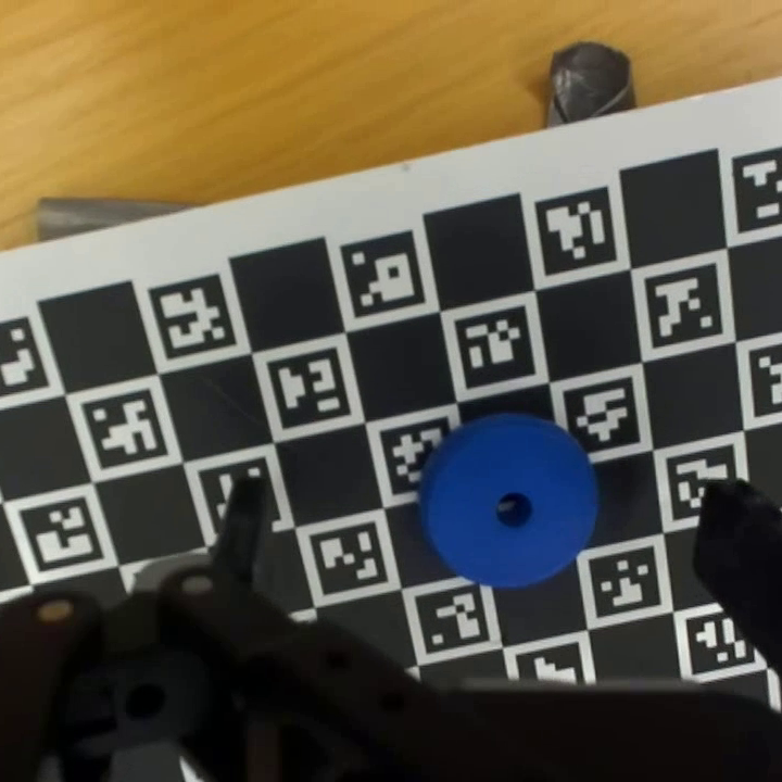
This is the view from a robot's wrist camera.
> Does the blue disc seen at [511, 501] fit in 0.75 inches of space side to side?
no
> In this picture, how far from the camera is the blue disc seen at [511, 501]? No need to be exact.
approximately 7 inches
